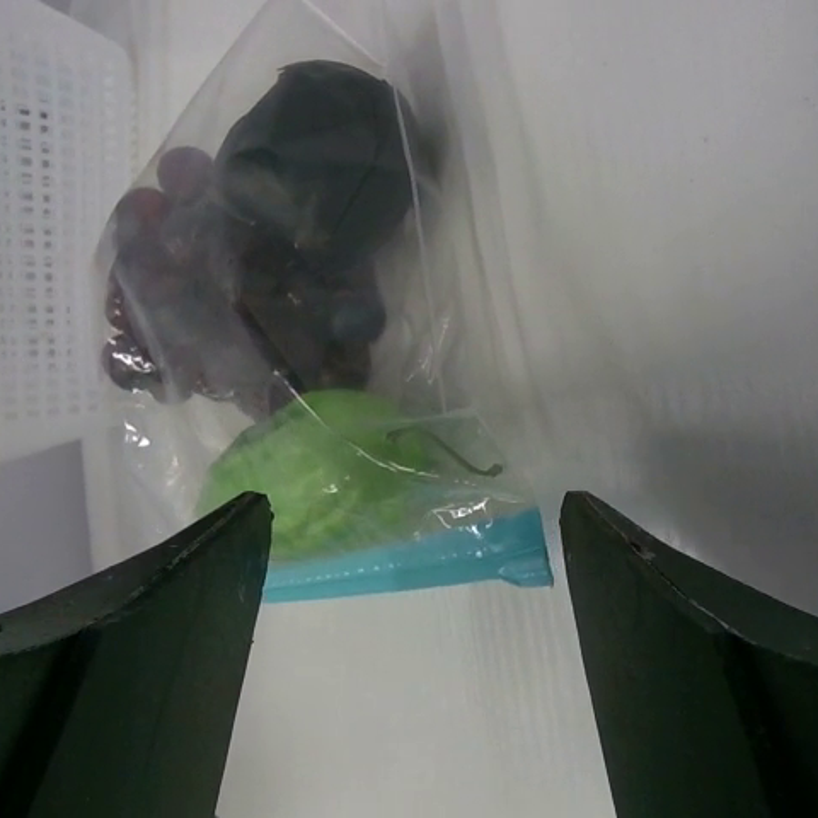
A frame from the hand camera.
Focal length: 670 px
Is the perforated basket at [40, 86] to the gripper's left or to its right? Easy: left.
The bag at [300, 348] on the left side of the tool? Yes
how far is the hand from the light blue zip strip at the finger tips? About 2.1 centimetres.
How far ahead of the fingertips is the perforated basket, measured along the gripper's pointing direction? Close to 35.3 centimetres.
